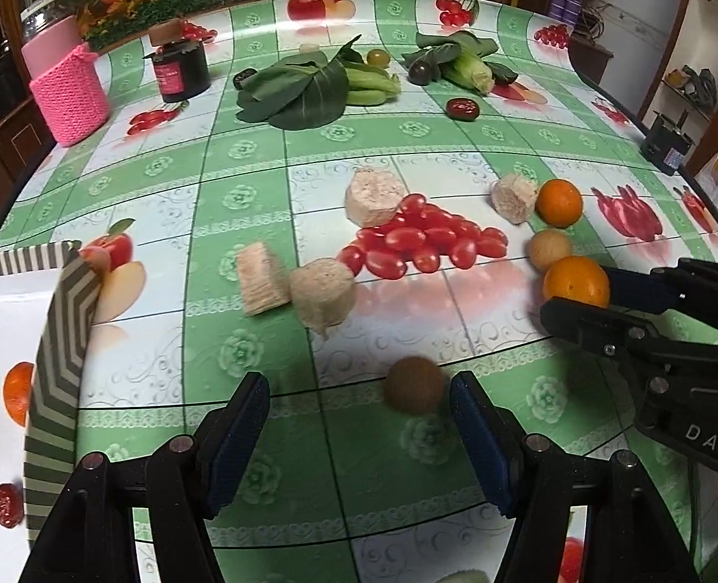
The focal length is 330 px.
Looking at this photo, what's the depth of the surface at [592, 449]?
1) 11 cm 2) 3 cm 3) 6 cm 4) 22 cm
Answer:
1
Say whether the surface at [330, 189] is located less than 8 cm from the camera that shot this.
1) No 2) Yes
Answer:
1
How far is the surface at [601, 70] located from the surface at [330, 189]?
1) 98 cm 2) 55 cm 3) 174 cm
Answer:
3
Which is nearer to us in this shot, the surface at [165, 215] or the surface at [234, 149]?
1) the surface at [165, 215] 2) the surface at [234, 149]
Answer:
1
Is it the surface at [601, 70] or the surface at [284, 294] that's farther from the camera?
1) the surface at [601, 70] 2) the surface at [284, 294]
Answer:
1
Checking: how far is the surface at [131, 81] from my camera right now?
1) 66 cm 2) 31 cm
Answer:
2
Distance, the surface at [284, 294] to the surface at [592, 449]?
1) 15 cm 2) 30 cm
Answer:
1
